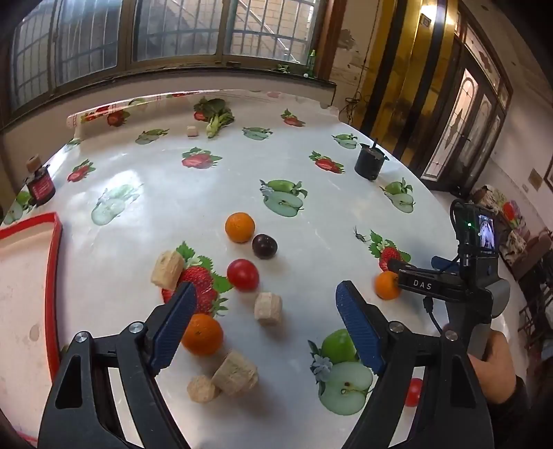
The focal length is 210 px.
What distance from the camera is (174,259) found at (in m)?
0.19

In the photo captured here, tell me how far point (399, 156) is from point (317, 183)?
1.34 m

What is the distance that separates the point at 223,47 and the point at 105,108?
1004 millimetres

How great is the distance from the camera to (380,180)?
42.9cm

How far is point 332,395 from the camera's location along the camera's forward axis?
14.0cm

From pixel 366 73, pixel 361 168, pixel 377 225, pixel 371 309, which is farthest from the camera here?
pixel 366 73

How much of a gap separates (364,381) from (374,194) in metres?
0.34

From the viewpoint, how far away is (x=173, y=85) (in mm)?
979

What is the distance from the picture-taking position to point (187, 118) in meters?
0.51

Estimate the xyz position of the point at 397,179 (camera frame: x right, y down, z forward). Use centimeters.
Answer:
(30.1, -10.9, 41.2)

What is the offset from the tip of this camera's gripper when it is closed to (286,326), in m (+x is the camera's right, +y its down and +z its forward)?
(0.020, 0.060, 0.056)

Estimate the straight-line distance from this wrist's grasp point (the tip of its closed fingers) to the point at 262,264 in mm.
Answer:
104

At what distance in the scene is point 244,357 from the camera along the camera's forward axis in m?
0.14

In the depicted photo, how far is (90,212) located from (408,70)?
1.57 metres

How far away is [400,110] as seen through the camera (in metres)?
1.01

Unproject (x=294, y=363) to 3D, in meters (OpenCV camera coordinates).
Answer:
(0.026, 0.122, 0.161)

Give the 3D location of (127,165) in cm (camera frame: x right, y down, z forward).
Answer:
(-26.5, -11.7, 33.5)

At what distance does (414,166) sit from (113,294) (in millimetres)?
2588

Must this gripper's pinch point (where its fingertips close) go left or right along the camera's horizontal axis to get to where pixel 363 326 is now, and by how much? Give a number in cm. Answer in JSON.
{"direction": "right", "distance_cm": 4.2}

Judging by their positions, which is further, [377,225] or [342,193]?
[342,193]

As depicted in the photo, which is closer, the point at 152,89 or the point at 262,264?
the point at 262,264

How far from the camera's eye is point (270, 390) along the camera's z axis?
0.14 metres

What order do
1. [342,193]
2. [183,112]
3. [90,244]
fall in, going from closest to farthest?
[90,244] < [342,193] < [183,112]

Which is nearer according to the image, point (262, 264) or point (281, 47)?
point (262, 264)

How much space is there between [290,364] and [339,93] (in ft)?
5.16

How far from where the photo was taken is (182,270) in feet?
0.69

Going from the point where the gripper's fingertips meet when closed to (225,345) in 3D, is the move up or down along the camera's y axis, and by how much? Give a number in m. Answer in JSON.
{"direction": "down", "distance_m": 0.071}
